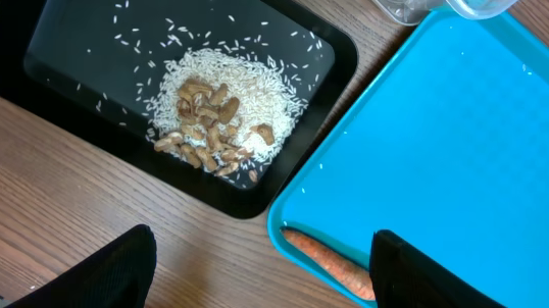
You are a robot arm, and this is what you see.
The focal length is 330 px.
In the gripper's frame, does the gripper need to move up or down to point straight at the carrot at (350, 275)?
Move the gripper down.

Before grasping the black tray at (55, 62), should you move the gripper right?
No

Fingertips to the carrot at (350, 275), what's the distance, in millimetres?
I estimate 284 mm.

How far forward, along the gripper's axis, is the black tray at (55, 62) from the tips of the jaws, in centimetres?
It's 22.7 cm.

